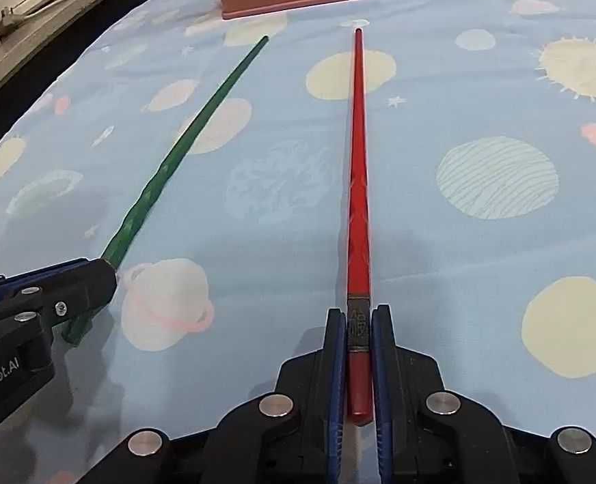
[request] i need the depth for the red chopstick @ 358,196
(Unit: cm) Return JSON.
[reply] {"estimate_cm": 15.9}
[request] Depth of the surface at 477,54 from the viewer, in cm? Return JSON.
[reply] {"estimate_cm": 20.9}
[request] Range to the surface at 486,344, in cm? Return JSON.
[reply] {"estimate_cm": 11.6}
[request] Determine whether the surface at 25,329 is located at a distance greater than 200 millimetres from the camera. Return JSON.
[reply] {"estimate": false}
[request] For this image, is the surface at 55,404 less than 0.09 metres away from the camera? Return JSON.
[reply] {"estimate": false}
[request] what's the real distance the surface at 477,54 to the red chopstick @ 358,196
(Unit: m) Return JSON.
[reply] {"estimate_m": 0.129}
